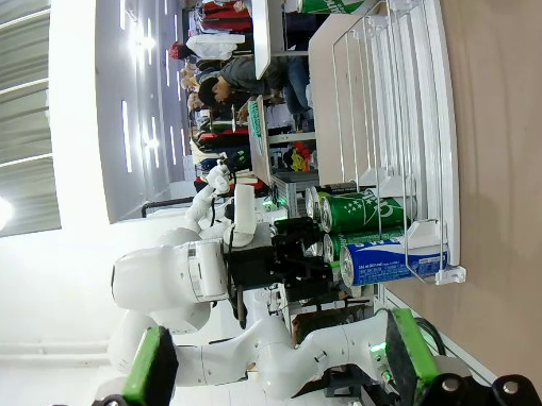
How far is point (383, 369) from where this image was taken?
3.121ft

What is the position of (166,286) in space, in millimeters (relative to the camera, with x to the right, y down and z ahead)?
(-142, 111, 498)

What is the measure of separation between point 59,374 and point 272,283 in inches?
203.28

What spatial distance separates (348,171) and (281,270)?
39.8 cm

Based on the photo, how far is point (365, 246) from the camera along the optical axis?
0.45 m

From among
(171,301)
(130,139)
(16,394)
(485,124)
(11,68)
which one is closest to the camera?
(485,124)

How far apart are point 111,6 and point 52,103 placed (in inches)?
66.64

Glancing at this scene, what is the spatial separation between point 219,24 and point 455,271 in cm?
633.1

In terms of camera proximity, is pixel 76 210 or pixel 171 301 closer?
pixel 171 301

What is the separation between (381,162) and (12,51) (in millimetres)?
5657

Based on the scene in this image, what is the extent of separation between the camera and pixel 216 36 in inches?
191.42

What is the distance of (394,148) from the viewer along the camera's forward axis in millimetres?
590

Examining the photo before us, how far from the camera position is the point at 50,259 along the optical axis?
443.2 centimetres

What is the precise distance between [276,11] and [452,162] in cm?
182.0

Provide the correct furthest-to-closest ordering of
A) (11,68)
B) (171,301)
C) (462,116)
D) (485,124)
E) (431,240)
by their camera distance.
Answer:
(11,68) > (171,301) > (431,240) > (462,116) > (485,124)

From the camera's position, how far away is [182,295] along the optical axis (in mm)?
495

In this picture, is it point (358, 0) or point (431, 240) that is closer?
point (431, 240)

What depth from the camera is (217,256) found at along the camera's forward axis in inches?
18.51

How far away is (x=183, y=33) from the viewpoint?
742.5 centimetres

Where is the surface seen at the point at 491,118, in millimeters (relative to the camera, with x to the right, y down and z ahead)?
(230, -93, 353)

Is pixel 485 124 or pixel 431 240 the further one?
pixel 431 240

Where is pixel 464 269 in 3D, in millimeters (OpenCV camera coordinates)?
(239, 80, 429)

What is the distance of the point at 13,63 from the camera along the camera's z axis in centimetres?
426.4
